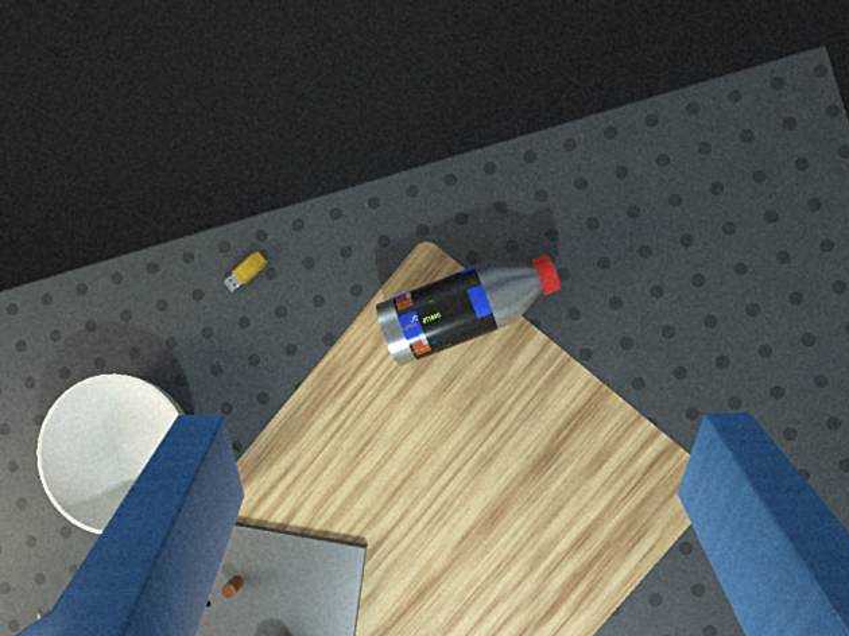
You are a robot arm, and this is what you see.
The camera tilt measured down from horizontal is 84°.
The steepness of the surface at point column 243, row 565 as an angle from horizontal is 0°.
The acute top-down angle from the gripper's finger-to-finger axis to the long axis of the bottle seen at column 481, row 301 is 21°.
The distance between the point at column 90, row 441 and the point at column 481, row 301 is 0.374 m.
